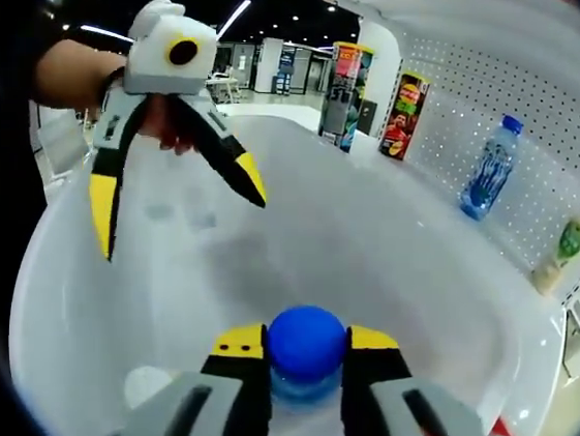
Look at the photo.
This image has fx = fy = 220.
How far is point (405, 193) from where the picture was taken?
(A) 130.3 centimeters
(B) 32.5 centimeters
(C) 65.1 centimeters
B
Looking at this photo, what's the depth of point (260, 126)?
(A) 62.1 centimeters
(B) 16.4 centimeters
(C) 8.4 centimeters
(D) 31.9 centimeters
D
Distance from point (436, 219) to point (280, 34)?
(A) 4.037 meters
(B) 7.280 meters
B
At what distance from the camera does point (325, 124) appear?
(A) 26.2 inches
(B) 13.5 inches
B
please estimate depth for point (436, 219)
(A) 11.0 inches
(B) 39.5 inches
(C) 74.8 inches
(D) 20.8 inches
A
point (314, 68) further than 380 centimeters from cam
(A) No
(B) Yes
B
